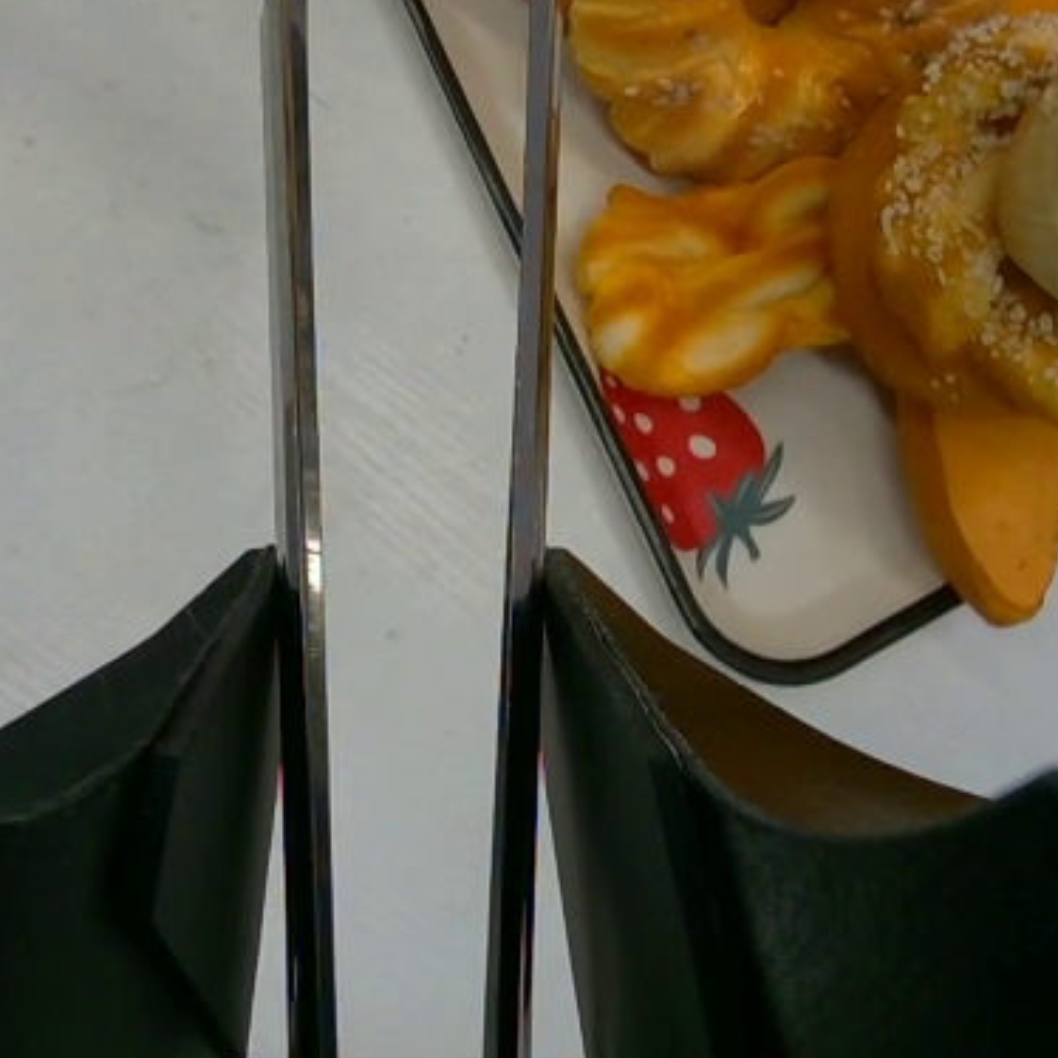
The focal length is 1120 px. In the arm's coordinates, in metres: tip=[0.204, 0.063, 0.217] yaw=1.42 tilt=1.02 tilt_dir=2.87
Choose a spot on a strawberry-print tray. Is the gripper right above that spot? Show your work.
Strawberry-print tray: at (768, 490)
Going straight down, the gripper lands at: (289, 547)
Offset right in the picture ≈ 0.166 m
Offset up in the picture ≈ 0.020 m
Picture right, in the arm's axes = (cos(yaw), sin(yaw)) = (cos(1.42), sin(1.42)) = (0.150, 0.989)
Picture up, in the arm's axes = (-sin(yaw), cos(yaw)) = (-0.989, 0.150)
Move = offset right × picture right + offset up × picture up = 0.166 × (0.150, 0.989) + 0.020 × (-0.989, 0.150) = (0.005, 0.167) m
New position = tip + move = (0.204, 0.063) + (0.005, 0.167) = (0.209, 0.230) m
Distance to move = √(0.005² + 0.167²) = 0.167 m
Lined up (within 0.02 m)? 0.167 ≥ 0.02, so no
